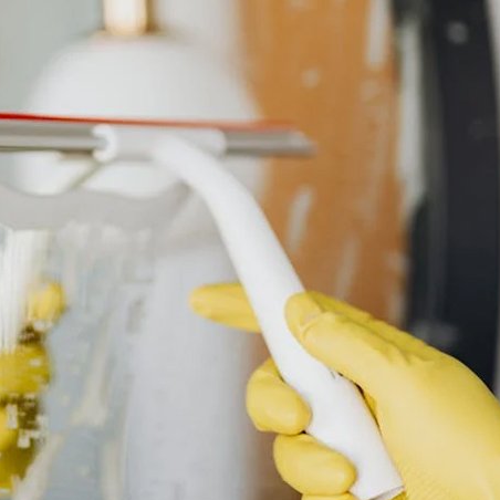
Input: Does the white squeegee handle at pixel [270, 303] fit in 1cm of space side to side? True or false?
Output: False
